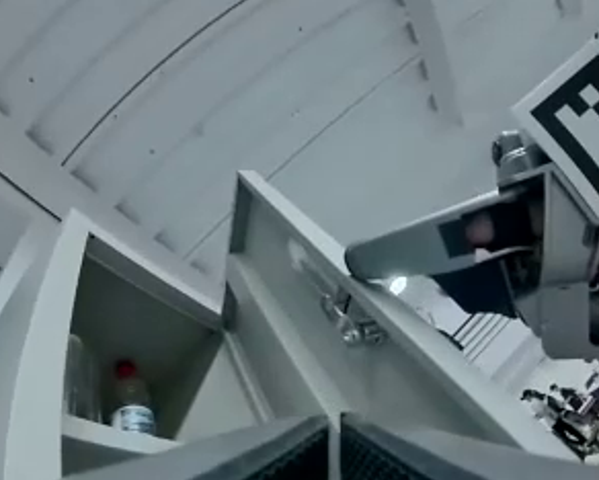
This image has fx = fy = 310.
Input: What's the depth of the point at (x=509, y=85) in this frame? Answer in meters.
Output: Approximately 2.038m.
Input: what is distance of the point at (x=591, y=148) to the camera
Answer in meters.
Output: Approximately 0.102m.
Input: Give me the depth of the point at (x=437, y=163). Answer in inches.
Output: Approximately 82.7in.
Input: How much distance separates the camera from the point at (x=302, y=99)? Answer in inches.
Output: Approximately 59.0in.
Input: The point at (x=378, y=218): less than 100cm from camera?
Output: No.
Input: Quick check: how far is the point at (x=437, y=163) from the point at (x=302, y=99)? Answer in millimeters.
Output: Approximately 1163mm.
